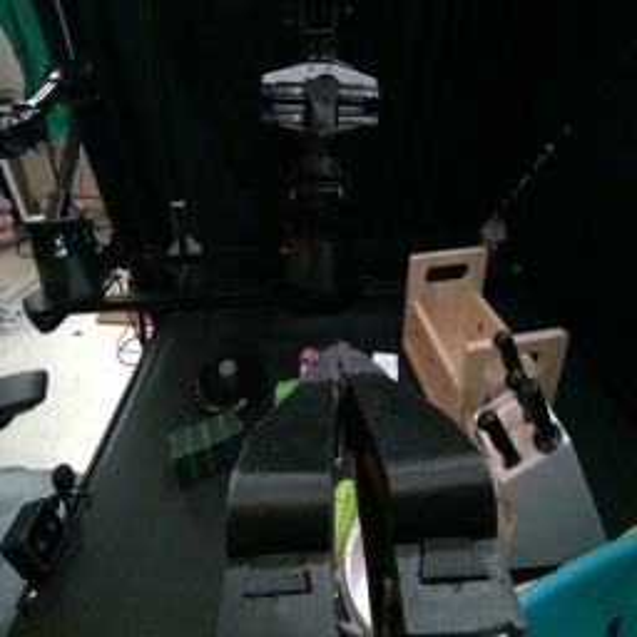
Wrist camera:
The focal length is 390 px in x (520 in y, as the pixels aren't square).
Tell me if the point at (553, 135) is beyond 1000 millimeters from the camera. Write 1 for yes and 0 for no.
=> 0
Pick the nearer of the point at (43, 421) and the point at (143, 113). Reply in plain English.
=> The closer one is the point at (143, 113).
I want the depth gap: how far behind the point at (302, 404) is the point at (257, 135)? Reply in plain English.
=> It's 705 millimeters farther away.
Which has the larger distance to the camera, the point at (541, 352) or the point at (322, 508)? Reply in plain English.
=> That's the point at (541, 352).
